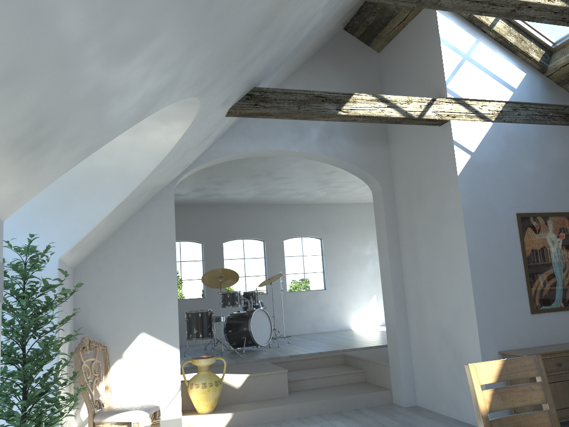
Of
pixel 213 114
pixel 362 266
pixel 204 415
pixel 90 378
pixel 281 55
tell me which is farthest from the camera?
pixel 362 266

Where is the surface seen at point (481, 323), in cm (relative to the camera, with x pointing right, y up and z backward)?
(193, -108, -484)

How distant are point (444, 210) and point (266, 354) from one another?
12.3 feet

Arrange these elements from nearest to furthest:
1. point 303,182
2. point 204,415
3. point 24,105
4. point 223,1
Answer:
1. point 24,105
2. point 223,1
3. point 204,415
4. point 303,182

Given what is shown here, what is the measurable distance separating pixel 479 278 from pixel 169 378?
3.31 m

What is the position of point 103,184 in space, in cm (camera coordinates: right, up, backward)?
(-144, 23, -393)

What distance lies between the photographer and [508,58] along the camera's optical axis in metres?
5.55

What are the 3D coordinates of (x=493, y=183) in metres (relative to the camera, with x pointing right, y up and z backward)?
(2.20, 0.32, -5.19)

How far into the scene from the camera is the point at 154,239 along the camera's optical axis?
5284mm

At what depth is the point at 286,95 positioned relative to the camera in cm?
465

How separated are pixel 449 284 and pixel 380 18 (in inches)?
129

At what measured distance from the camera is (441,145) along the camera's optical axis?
5318mm

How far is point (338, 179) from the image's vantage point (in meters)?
9.19

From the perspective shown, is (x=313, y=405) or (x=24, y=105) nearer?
(x=24, y=105)

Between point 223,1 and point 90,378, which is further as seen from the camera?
point 90,378

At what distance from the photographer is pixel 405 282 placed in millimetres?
6056

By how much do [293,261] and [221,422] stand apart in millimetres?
6022

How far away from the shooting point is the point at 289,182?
9.18m

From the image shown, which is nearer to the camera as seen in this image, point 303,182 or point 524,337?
point 524,337

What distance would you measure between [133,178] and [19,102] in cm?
260

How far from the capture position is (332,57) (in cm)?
635

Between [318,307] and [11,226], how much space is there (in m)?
8.13

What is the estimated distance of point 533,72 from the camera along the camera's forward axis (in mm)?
5631
